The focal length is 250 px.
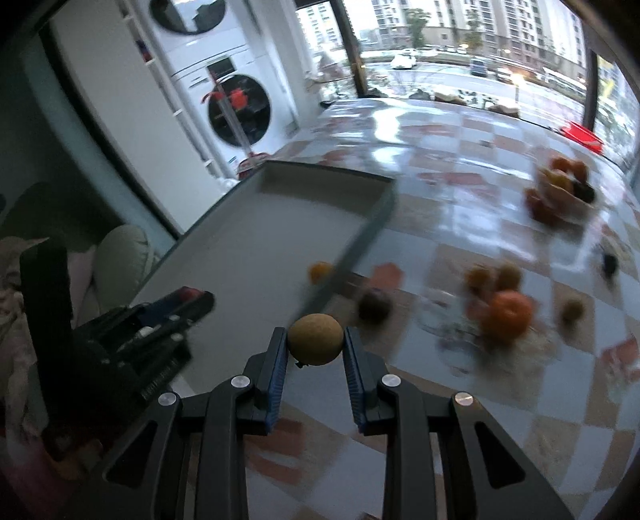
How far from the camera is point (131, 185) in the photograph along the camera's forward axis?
0.70 m

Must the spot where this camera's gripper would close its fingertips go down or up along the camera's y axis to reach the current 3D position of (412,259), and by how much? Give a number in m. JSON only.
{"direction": "up", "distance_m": 0.050}

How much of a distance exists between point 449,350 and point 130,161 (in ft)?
3.29

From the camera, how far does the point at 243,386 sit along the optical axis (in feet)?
0.24

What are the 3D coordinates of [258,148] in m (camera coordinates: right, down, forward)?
(-0.367, -0.835, 1.459)

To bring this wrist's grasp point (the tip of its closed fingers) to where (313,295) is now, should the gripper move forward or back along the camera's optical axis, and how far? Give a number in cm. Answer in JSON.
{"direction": "forward", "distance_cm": 5.0}

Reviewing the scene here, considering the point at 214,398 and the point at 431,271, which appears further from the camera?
the point at 431,271

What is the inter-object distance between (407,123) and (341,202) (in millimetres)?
268

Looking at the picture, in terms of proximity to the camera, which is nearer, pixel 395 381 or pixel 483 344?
pixel 395 381

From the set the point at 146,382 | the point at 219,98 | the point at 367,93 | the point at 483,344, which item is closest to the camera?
the point at 146,382

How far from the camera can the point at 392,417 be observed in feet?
0.21

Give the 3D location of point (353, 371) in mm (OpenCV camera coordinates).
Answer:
(15, 36, 86)

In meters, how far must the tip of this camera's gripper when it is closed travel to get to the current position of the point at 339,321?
0.08

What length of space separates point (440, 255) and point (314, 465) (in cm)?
20.7

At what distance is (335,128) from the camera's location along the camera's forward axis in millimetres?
436

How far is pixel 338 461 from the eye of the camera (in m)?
0.14

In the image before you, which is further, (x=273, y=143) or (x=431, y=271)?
(x=273, y=143)

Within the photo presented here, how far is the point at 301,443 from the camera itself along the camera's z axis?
0.15 m

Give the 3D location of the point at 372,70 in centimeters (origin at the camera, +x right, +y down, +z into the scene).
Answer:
(69.4, -242.0, 211.3)

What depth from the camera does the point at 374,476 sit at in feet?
0.40

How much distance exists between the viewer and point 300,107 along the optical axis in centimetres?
155.9

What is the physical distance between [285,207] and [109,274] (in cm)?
61.5

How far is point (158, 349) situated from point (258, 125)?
1.61 meters

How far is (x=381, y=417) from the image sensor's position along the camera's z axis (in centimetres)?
6.5

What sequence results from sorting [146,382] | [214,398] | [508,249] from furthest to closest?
[508,249]
[146,382]
[214,398]

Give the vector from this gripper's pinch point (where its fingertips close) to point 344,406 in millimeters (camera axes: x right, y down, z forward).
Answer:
(21, 60, 31)

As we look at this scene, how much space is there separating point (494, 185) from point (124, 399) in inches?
16.02
